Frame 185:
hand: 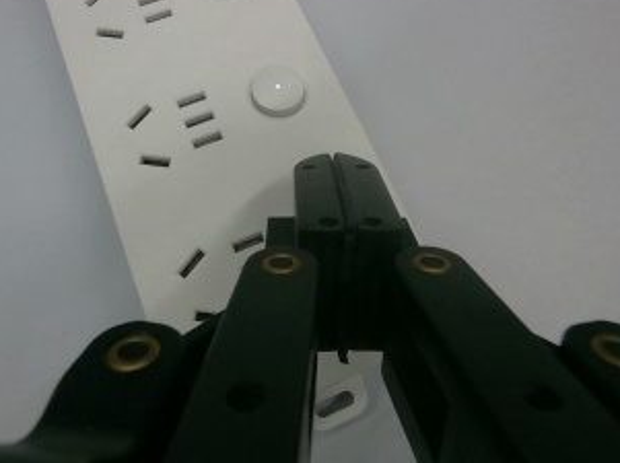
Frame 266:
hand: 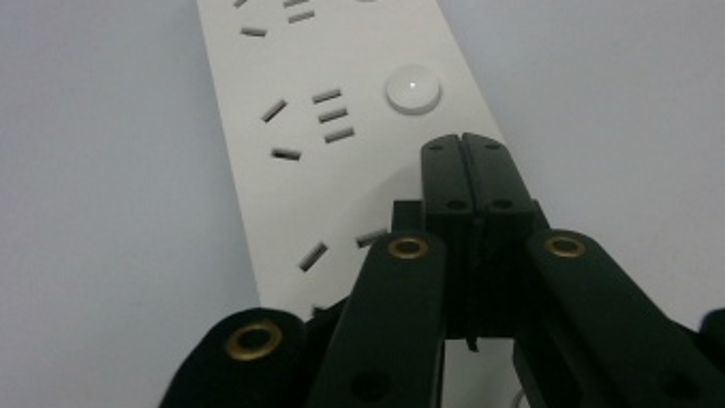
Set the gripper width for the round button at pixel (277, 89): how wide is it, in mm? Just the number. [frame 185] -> 15
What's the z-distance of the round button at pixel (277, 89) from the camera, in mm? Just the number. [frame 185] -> 121
